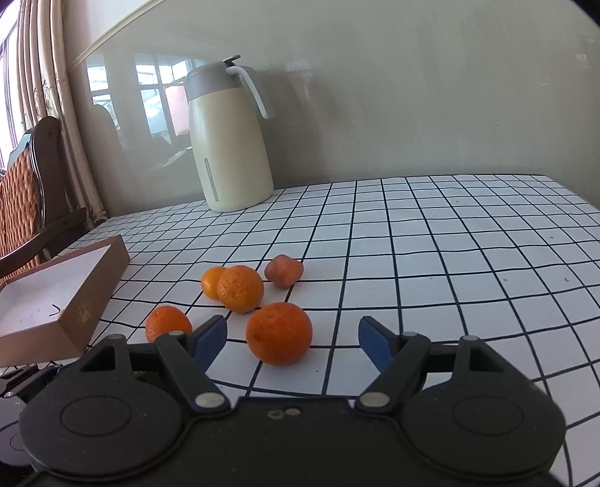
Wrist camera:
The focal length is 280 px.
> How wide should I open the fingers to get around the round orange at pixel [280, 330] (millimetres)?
42 millimeters
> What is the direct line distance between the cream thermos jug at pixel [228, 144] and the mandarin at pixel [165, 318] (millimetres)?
336 millimeters
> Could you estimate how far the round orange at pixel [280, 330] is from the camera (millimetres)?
165 millimeters
